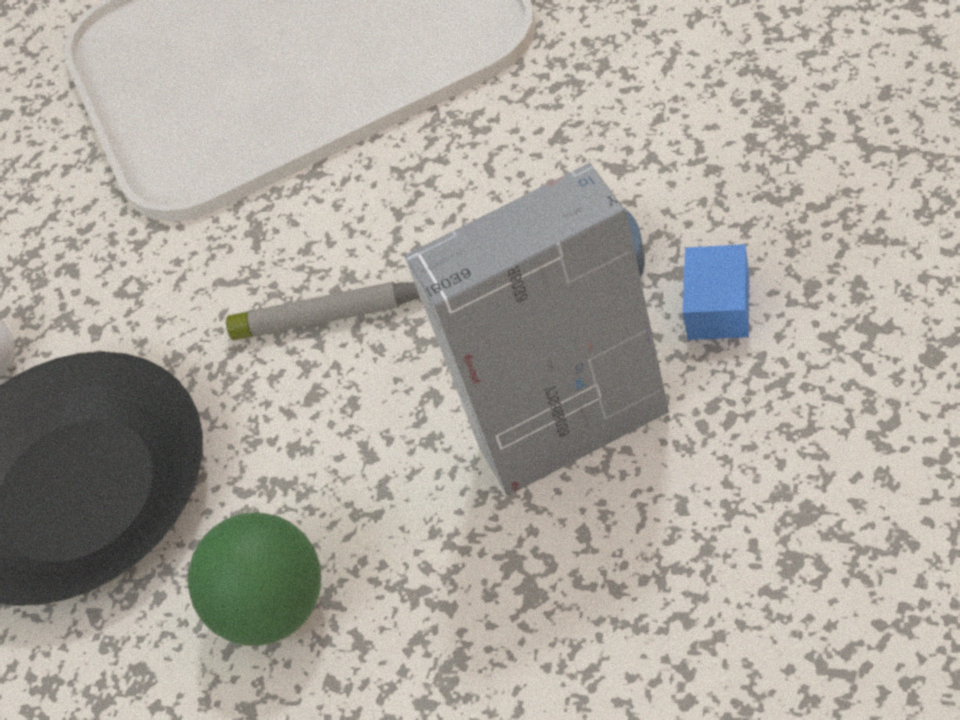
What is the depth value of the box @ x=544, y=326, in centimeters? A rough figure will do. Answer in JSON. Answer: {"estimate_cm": 79}
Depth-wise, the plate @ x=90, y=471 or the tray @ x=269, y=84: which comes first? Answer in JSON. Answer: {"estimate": "plate"}
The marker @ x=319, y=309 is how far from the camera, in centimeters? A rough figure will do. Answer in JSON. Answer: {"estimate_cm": 96}
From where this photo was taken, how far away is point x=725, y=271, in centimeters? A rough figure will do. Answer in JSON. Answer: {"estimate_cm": 90}
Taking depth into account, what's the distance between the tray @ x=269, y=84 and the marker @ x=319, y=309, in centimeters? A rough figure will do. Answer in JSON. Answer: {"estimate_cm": 21}
